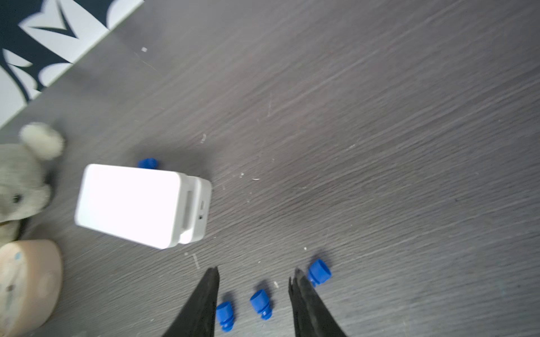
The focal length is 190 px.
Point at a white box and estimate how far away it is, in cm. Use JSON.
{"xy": [147, 206], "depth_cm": 18.4}
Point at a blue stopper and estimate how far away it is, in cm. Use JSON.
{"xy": [259, 300], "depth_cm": 17.3}
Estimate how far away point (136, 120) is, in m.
0.301
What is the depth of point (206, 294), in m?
0.076
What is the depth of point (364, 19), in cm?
19.9
